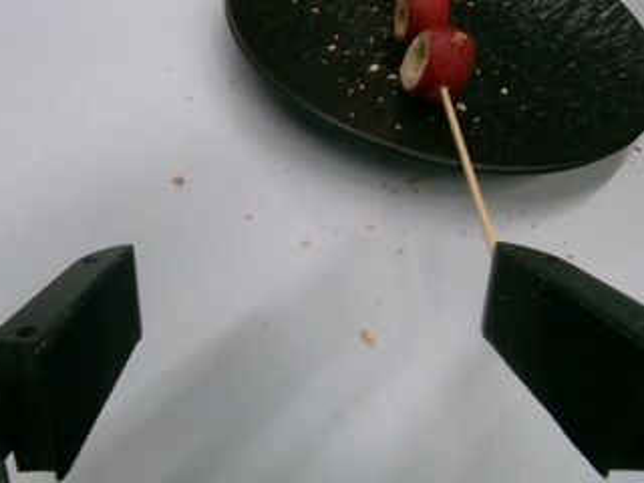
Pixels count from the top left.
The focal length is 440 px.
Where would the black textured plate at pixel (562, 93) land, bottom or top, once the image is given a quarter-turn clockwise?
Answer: Bottom.
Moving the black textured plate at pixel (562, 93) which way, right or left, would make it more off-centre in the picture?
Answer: Right.
